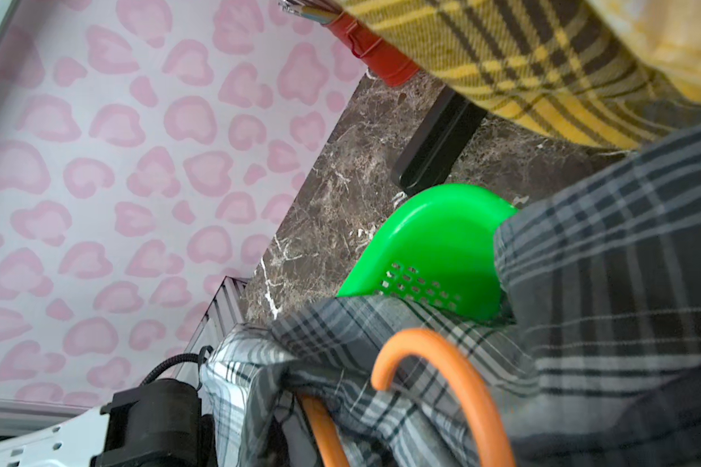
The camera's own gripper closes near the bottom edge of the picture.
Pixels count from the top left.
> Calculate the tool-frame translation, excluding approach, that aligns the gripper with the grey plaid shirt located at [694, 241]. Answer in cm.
Right 9.4 centimetres, up 3.3 centimetres
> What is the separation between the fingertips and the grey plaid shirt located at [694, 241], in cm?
Roughly 10.8 centimetres
